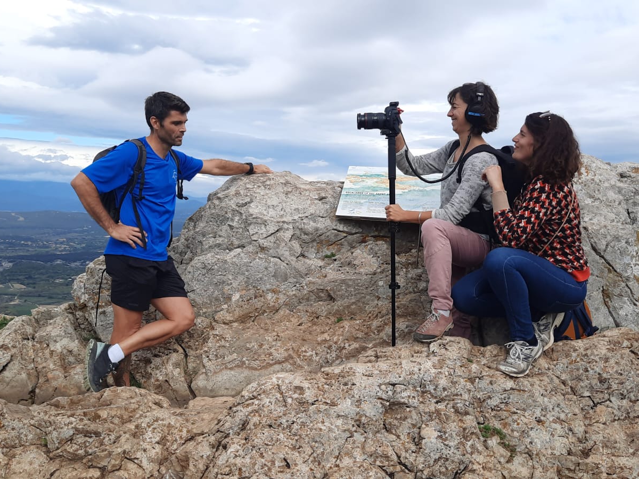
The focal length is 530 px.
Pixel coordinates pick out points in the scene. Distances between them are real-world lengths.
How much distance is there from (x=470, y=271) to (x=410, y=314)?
986 millimetres

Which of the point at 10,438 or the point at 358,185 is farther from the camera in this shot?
the point at 358,185

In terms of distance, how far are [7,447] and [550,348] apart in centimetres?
568

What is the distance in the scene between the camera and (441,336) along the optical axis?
5.88 metres

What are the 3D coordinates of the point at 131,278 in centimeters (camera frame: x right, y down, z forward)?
(-228, 47, 640)

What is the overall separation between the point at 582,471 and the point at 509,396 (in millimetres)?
920

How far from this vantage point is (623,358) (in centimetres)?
566

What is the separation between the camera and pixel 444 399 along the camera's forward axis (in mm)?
5194

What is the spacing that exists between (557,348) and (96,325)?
6333 mm

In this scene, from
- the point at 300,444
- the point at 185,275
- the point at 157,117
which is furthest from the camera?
the point at 185,275

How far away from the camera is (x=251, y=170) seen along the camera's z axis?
349 inches

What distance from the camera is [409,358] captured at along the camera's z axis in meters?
5.53

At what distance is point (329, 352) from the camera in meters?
6.85

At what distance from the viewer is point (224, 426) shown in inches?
200

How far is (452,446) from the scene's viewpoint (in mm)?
4932

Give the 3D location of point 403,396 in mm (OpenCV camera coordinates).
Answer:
(814, 1523, 5149)

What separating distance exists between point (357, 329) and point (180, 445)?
2.82 m

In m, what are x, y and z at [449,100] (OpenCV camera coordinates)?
(1.47, -1.57, 5.98)

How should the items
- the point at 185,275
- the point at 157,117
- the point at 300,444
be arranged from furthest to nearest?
the point at 185,275
the point at 157,117
the point at 300,444

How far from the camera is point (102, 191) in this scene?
20.5 feet

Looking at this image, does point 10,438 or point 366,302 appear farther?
point 366,302

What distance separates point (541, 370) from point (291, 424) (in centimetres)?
269

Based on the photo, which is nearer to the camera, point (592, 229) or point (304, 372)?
point (304, 372)
